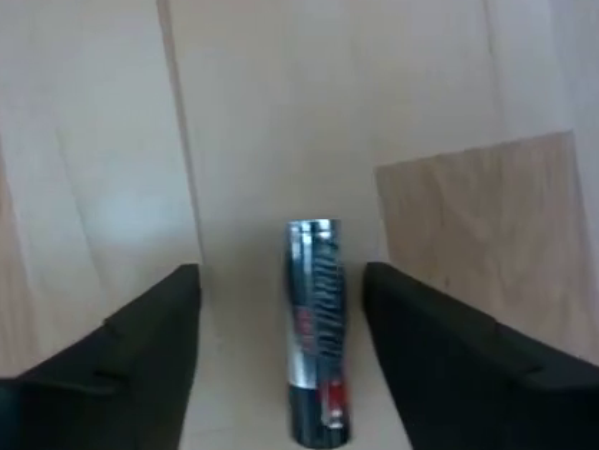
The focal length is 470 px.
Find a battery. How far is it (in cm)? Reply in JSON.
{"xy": [315, 280], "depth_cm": 9.3}
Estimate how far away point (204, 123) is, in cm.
9.6
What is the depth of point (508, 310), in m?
0.095
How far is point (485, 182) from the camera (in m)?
0.094
